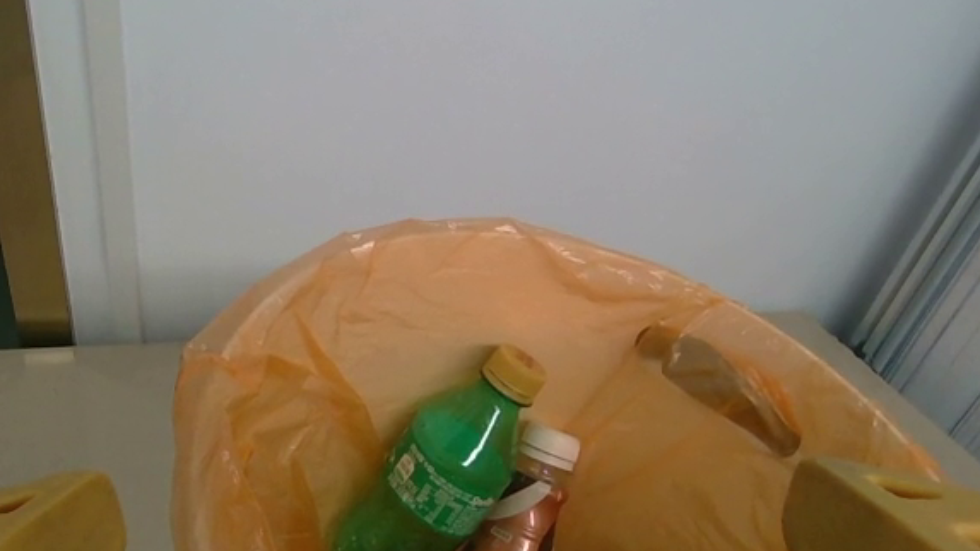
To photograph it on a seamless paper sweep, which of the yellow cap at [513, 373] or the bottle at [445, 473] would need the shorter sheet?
the yellow cap
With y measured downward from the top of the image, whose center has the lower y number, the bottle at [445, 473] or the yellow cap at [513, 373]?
the yellow cap
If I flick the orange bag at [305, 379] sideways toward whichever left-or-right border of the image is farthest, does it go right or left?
right
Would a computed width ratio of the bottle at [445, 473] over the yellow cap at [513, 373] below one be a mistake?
yes
